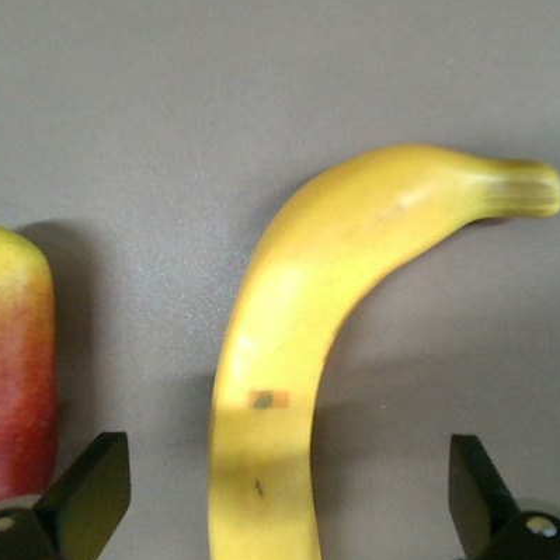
[INFO] gripper lateral delta to the banana located at <369, 214>: Right 24 millimetres
